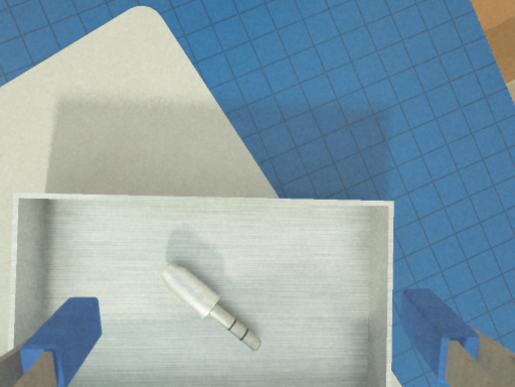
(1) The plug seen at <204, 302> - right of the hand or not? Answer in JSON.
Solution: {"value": false}
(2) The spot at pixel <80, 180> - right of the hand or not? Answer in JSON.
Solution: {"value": false}
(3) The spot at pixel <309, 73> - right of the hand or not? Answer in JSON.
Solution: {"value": true}
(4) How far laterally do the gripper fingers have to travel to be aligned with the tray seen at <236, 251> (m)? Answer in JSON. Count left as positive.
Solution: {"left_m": 0.007}
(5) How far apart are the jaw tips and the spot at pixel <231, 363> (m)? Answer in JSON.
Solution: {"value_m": 0.109}
